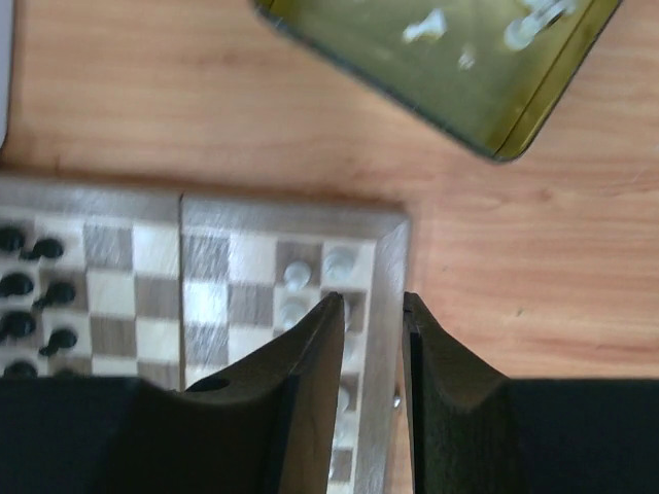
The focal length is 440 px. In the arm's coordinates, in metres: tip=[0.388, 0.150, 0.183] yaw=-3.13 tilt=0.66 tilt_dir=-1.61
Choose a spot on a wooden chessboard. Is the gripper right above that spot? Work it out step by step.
Wooden chessboard: at (174, 261)
Spot straight below the gripper: (373, 230)
Gap right in the picture ≈ -0.126 m
Gap up in the picture ≈ -0.019 m
Picture right, in the arm's axes = (cos(yaw), sin(yaw)) = (cos(-3.13), sin(-3.13)) = (-1.000, -0.012)
Picture up, in the arm's axes = (-sin(yaw), cos(yaw)) = (0.012, -1.000)
Move = gap right * picture right + gap up * picture up = -0.126 * (-1.000, -0.012) + (-0.019) * (0.012, -1.000) = (0.126, 0.021) m
New position = tip + move = (0.388, 0.150) + (0.126, 0.021) = (0.514, 0.171) m
Length of the move = sqrt(0.126^2 + 0.021^2) = 0.128 m
Lined up (within 0.02 m)? 0.128 >= 0.02, so no
